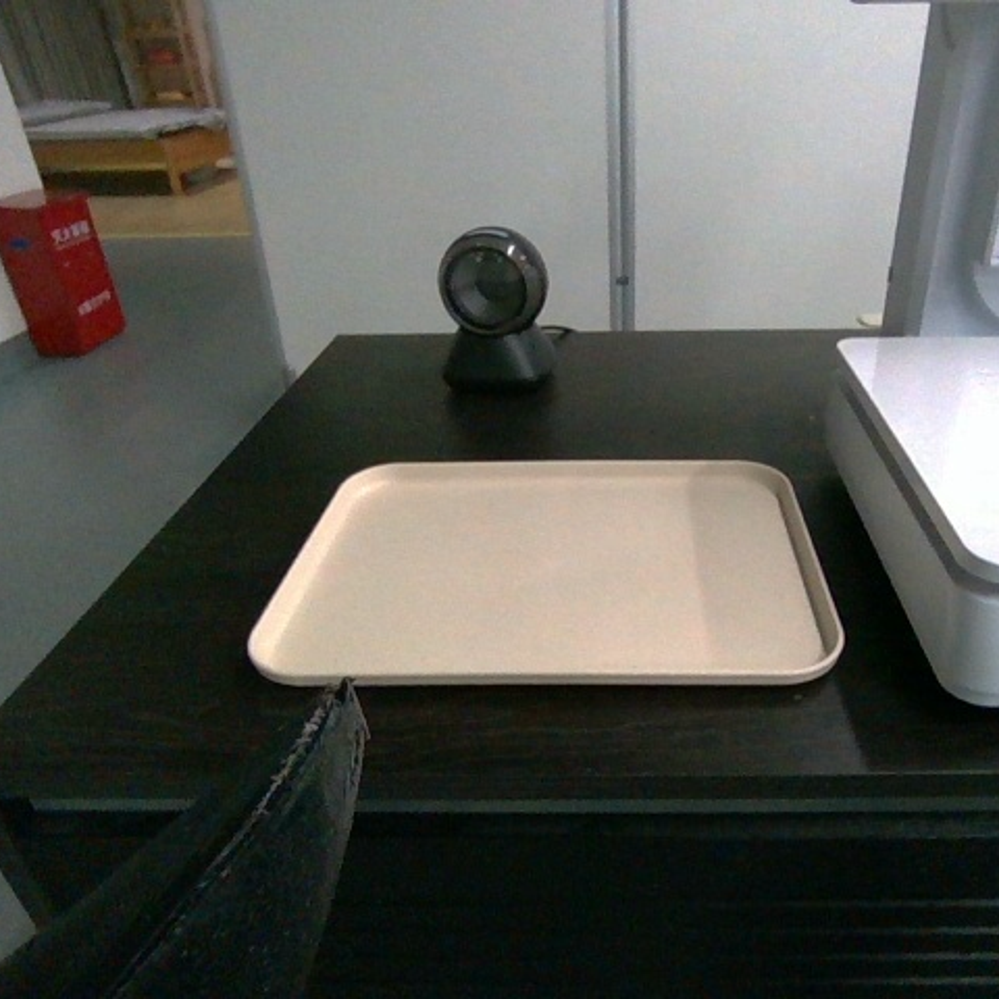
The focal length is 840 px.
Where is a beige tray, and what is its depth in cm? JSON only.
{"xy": [490, 571], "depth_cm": 50.0}
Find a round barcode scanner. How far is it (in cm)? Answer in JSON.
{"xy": [490, 275], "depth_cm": 70.6}
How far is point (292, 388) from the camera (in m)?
0.76
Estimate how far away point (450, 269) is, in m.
0.71
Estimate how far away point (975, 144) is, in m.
0.58
